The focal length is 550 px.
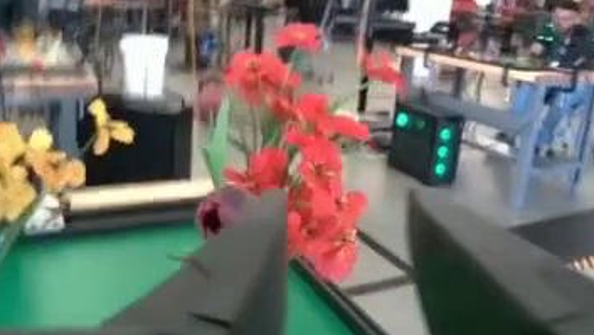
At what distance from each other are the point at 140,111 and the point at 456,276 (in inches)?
108.61

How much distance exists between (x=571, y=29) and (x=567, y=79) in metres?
0.43

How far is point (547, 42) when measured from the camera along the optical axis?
3.41m

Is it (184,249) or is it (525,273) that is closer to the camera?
(525,273)

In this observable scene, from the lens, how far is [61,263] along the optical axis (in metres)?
0.70

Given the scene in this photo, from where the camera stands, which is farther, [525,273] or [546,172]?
[546,172]

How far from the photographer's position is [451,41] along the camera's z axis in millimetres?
3991

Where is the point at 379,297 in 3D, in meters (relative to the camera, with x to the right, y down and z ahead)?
(0.337, 0.526, 2.285)

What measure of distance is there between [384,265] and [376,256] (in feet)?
0.30

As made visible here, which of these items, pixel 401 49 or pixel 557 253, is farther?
pixel 401 49

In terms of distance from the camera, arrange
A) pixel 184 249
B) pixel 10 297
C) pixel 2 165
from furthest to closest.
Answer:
1. pixel 184 249
2. pixel 10 297
3. pixel 2 165

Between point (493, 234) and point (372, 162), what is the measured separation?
3853 millimetres

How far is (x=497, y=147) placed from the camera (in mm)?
3927

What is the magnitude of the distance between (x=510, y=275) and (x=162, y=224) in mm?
793

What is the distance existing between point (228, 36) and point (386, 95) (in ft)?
5.31

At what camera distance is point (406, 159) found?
3729 mm

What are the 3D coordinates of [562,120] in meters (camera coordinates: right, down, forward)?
(1.770, -0.318, 3.629)

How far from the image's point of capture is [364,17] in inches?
163.48

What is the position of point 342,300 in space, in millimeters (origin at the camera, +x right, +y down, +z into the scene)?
(52, 152, 645)

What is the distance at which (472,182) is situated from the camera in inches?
144.67

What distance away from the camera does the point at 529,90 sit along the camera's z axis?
10.525 feet

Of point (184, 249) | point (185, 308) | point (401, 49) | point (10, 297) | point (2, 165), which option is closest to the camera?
point (185, 308)

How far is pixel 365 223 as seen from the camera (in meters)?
2.96
